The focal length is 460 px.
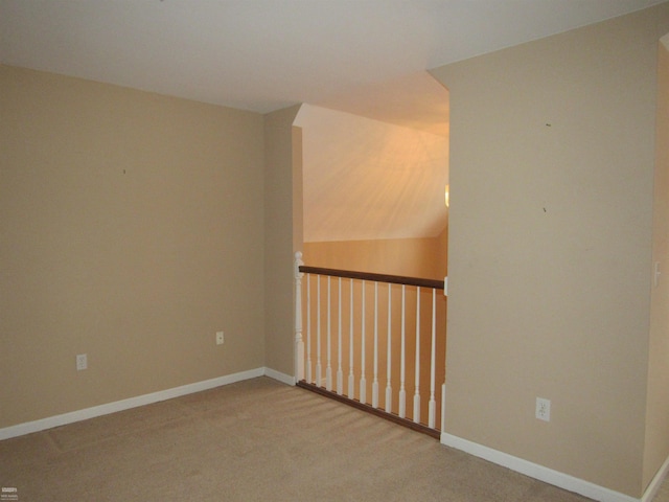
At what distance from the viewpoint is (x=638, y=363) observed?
80.0 inches

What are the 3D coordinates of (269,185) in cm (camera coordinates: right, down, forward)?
(-54, -54, 387)

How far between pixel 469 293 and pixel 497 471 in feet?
3.05

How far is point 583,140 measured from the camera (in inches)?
84.9

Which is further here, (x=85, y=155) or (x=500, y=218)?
(x=85, y=155)

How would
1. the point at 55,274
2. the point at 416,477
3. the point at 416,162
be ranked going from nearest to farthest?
the point at 416,477, the point at 55,274, the point at 416,162

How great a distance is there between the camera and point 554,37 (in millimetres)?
2215

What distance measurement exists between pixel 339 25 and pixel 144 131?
68.3 inches

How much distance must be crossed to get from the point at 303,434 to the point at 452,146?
1.92 meters

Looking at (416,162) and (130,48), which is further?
(416,162)

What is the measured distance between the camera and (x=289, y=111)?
3619 millimetres

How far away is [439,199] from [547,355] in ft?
11.5

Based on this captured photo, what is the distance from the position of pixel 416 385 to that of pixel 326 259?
6.77ft

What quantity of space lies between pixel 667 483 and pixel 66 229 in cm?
360

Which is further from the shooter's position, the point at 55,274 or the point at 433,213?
the point at 433,213

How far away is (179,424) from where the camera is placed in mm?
2969

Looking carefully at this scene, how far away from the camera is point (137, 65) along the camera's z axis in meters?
2.66

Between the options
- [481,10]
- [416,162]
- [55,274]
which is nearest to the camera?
[481,10]

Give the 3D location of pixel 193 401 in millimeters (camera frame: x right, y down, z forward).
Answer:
(-1018, 1086, 3365)

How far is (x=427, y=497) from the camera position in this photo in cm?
218

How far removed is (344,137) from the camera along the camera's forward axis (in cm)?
396

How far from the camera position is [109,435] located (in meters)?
2.79

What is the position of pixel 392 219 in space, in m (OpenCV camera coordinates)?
(0.67, -0.37, 5.41)
